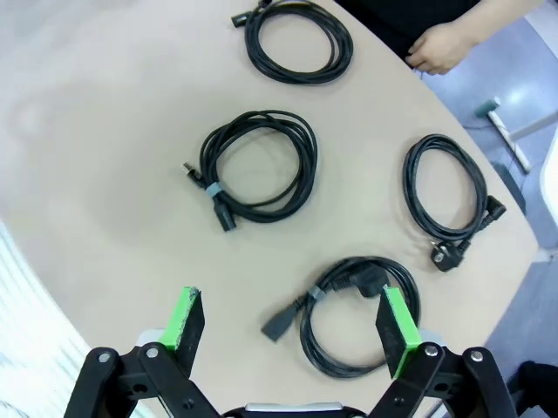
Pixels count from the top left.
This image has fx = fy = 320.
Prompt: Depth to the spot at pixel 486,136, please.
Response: about 1463 millimeters

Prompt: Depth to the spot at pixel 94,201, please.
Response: about 340 millimeters

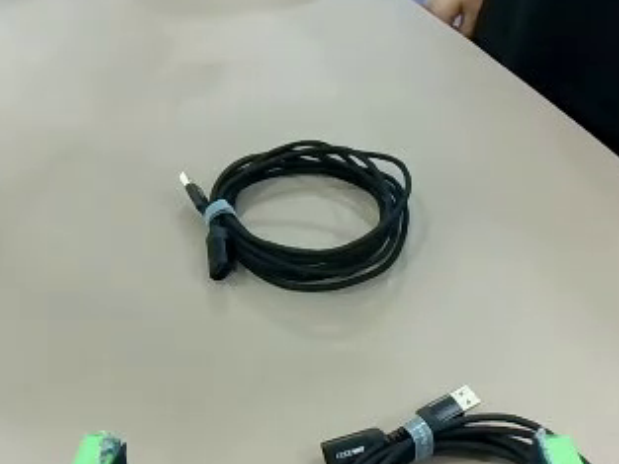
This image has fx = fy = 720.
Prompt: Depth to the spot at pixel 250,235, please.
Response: about 441 millimeters

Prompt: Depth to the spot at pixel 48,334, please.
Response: about 398 millimeters

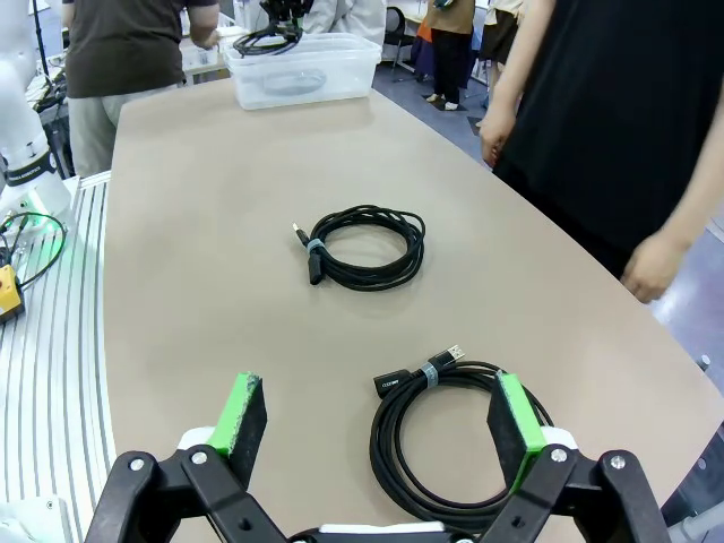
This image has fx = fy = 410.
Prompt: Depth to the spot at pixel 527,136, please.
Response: about 670 millimeters

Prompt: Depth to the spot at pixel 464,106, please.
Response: about 3358 millimeters

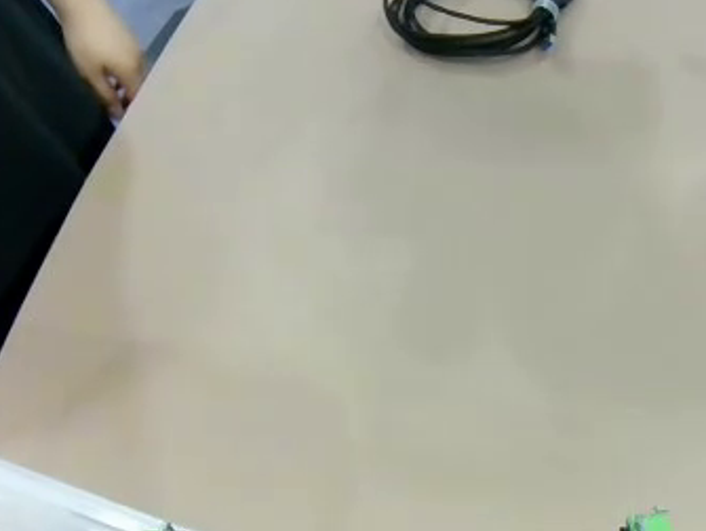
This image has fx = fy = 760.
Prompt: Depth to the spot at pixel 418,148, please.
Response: about 532 millimeters

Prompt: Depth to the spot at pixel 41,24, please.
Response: about 689 millimeters

